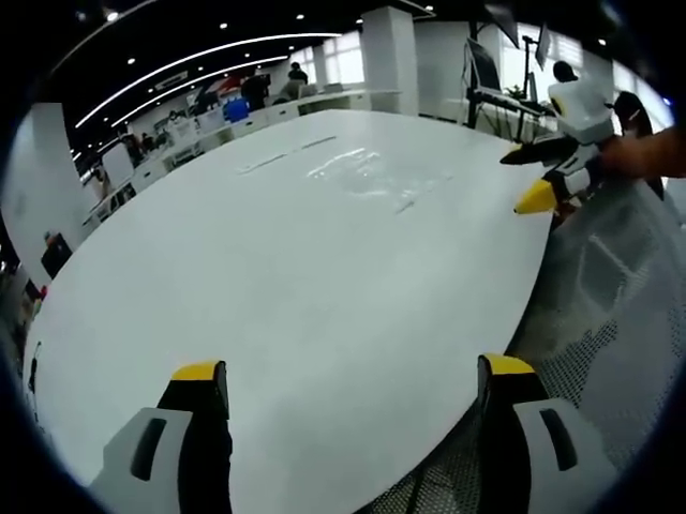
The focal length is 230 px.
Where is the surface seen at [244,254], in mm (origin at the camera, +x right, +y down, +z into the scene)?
(-129, -5, 261)

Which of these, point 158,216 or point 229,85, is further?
point 229,85

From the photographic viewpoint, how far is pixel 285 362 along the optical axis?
161 millimetres

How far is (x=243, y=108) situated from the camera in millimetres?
1860

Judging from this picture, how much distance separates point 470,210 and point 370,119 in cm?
71.0

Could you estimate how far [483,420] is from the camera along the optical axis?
56mm

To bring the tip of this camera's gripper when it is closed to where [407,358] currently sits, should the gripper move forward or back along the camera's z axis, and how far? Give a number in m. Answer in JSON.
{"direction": "forward", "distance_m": 0.031}

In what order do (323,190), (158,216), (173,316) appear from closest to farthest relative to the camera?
1. (173,316)
2. (323,190)
3. (158,216)

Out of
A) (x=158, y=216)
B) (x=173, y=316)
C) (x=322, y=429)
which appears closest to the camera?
(x=322, y=429)

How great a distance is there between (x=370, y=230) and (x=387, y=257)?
4.9cm

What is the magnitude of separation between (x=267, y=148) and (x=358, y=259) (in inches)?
23.32

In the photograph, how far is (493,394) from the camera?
6.4 cm

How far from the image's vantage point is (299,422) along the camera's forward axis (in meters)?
0.13

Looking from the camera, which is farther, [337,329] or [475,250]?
[475,250]

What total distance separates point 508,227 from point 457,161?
0.23 metres

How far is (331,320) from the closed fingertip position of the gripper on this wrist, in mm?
64

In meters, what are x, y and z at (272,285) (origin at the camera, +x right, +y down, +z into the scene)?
(-0.078, 0.027, 0.221)

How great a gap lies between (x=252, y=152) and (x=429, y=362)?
727 millimetres

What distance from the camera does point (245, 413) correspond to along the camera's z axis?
0.13 metres

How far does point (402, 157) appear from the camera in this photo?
17.11 inches

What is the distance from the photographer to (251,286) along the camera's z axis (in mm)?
223

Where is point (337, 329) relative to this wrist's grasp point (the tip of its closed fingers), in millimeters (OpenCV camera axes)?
(-8, 7, 56)

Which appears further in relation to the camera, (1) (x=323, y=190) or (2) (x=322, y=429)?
(1) (x=323, y=190)

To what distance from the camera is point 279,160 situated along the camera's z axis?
51.0 centimetres

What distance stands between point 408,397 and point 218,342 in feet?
0.56

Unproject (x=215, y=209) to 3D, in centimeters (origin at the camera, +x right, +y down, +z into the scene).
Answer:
(-25.0, -9.2, 36.6)

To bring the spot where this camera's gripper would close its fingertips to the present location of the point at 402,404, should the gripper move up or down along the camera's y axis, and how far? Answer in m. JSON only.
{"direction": "down", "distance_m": 0.050}
